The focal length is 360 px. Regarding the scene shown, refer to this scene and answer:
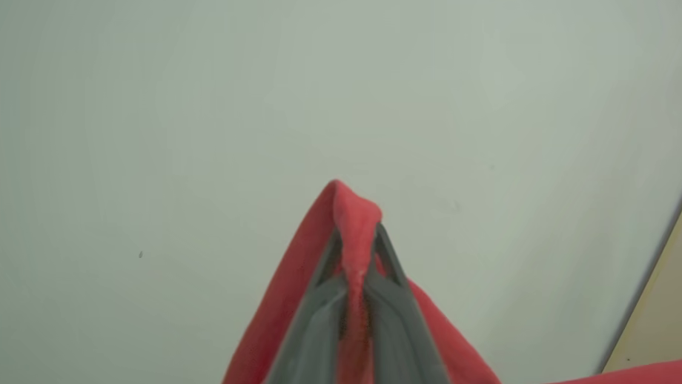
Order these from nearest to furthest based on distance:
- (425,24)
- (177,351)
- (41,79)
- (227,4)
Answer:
(41,79)
(227,4)
(177,351)
(425,24)

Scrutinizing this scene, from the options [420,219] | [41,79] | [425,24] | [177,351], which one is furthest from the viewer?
[420,219]

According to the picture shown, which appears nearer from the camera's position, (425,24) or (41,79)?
(41,79)

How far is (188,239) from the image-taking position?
0.429 meters

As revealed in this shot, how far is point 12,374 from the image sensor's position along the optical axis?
36.8 centimetres

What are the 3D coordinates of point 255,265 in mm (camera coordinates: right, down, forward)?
(-112, 95, 474)

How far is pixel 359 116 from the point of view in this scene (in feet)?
1.615

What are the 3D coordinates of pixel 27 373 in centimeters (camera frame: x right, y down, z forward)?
(-33.4, 19.3, 37.3)

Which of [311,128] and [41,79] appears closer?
[41,79]

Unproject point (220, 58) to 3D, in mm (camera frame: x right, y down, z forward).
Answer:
(-136, -150, 410)

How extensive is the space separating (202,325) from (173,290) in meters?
0.062

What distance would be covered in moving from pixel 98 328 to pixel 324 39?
0.427m

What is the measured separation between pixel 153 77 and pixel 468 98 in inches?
16.64

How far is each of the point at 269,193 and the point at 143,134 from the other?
0.156 m

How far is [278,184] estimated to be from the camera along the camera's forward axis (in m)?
0.469

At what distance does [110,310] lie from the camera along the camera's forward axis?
403 millimetres

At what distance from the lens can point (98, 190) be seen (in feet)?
1.243

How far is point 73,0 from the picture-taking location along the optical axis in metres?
0.341

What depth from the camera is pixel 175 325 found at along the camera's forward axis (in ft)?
1.439

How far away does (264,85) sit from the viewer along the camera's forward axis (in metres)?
0.436

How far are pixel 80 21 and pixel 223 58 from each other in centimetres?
13.6

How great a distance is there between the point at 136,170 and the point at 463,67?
1.489 feet

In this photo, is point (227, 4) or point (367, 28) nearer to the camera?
point (227, 4)
